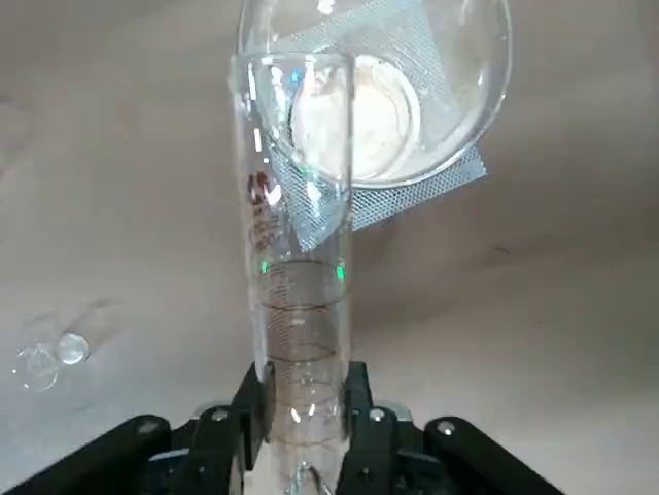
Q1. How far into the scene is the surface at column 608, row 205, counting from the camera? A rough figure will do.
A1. About 39 cm

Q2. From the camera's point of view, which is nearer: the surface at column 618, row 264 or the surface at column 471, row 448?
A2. The surface at column 471, row 448

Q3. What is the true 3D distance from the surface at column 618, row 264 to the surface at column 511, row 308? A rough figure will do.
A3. About 12 cm

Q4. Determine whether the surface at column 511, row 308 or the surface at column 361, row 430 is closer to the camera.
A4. The surface at column 361, row 430

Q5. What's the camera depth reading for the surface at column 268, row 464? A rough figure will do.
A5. About 41 cm

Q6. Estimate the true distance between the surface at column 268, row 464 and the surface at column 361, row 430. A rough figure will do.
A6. About 36 cm

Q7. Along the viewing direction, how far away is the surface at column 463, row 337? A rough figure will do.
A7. About 40 cm

